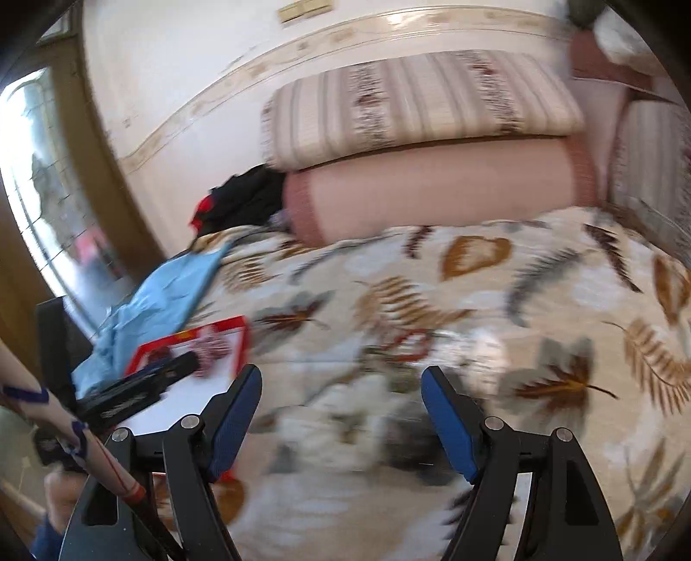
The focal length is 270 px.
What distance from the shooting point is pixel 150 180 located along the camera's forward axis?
3.111 feet

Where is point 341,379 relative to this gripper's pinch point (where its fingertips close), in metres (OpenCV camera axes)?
(-0.001, 0.059, 0.174)

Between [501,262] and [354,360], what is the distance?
0.911ft

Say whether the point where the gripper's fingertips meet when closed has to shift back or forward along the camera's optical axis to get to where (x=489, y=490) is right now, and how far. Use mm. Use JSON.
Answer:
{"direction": "back", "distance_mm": 82}

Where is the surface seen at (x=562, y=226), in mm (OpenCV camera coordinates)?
(440, -142, 376)

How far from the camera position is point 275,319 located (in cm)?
42.7

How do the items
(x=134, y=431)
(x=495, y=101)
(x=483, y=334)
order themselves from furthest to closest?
(x=495, y=101) → (x=134, y=431) → (x=483, y=334)

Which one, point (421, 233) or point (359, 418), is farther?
point (421, 233)

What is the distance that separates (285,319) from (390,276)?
0.602 ft

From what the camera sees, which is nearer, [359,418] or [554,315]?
[359,418]

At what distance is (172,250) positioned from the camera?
116.2cm

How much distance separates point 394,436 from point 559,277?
0.331m

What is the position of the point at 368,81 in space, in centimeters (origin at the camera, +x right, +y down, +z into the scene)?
(6.2, -49.1, 45.1)

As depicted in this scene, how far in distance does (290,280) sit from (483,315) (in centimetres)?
35.2

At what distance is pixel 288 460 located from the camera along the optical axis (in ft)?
0.770

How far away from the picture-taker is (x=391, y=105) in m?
0.424

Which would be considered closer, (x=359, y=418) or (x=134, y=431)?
(x=359, y=418)

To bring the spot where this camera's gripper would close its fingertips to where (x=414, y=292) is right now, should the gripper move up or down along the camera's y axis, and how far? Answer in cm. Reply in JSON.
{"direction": "up", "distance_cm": 4.4}

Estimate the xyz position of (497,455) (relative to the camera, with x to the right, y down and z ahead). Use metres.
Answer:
(0.046, 0.046, 0.058)

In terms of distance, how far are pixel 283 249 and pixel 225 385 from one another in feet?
1.271

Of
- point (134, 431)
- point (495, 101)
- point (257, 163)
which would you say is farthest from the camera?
point (257, 163)

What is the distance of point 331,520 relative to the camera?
17.4cm

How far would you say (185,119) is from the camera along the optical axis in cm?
73.8

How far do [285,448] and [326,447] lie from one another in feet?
0.222

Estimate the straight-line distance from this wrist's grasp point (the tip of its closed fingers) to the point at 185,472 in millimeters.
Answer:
90

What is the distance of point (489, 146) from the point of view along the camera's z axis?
16.66 inches

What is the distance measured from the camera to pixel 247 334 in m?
0.402
